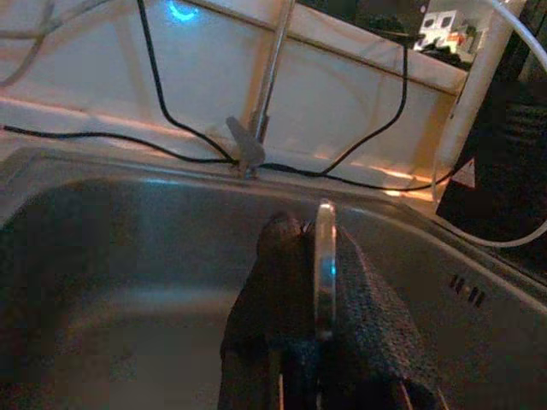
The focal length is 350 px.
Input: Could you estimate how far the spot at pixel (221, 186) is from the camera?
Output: 42.9 cm
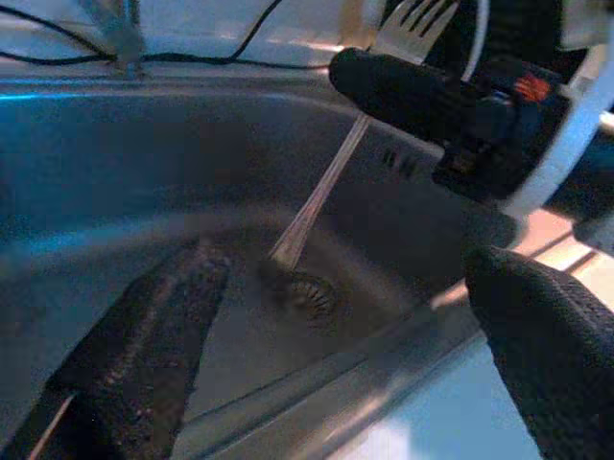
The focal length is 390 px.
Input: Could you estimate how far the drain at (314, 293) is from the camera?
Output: 46.6 cm
